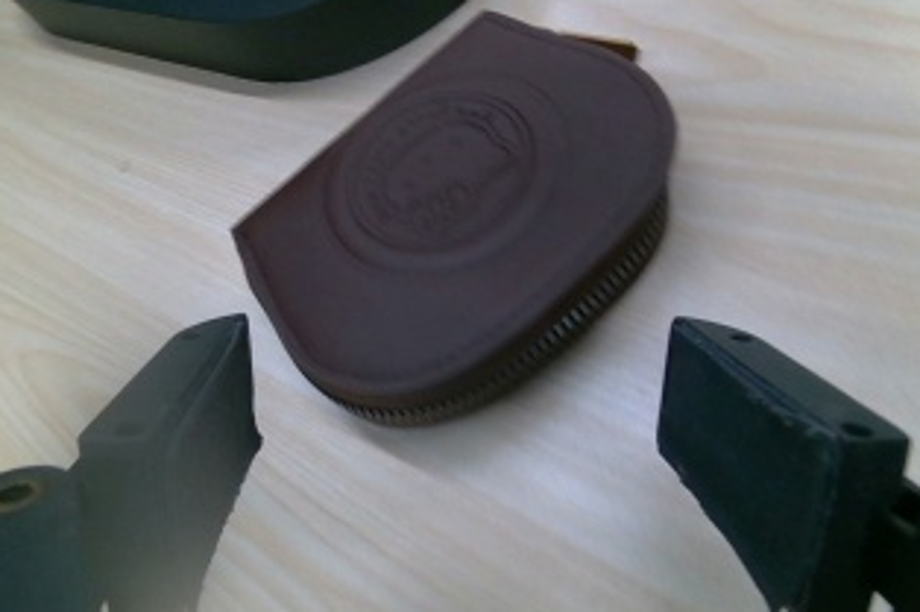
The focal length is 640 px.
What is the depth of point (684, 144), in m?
0.167
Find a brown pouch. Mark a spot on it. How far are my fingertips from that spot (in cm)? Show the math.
Where the fingertips would meet: at (450, 352), depth ≈ 11.2 cm
Brown pouch: at (440, 250), depth ≈ 14.8 cm
Forward = object depth - fingertip depth = 14.8 - 11.2 = 3.6 cm
Right of the fingertips ≈ 0.1 cm
Down from the fingertips ≈ -2.2 cm
Total distance = sqrt(forward^2 + right^2 + down^2) = sqrt(3.6^2 + 0.1^2 + (-2.2)^2) = 4.2 cm
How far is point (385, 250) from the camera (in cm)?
15.3
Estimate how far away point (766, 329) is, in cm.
14.1
